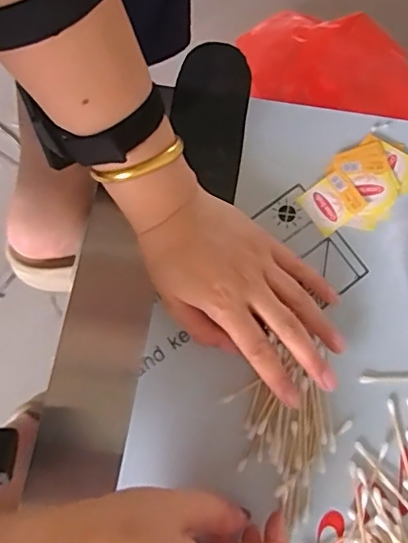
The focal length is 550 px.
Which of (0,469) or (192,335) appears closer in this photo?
(0,469)

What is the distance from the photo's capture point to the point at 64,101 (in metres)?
0.325

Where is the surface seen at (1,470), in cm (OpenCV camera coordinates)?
(-11.4, 11.1, 36.4)

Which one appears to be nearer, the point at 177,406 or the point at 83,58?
the point at 83,58

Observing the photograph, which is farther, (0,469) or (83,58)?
(0,469)

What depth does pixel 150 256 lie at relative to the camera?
1.308 feet

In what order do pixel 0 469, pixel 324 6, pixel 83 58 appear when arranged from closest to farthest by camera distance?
1. pixel 83 58
2. pixel 0 469
3. pixel 324 6

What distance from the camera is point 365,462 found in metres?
0.406

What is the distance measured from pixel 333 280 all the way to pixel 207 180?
12.7 centimetres

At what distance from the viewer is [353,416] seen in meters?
0.412

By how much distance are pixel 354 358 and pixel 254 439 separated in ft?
0.302

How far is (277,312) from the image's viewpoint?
15.35 inches

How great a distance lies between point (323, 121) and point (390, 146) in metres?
0.060

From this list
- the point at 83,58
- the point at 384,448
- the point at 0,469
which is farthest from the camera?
the point at 384,448

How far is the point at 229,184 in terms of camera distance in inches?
17.41

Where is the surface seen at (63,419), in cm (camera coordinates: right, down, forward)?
(-11.8, 12.4, 53.2)

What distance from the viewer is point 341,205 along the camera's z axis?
425 millimetres

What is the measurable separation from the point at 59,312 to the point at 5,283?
0.309 ft

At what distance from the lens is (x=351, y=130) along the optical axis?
440mm

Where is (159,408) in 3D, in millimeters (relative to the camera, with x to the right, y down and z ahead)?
(-29, 95, 425)

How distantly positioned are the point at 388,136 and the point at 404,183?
0.042 meters

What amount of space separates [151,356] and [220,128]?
0.618 feet

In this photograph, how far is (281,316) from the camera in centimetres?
38.8
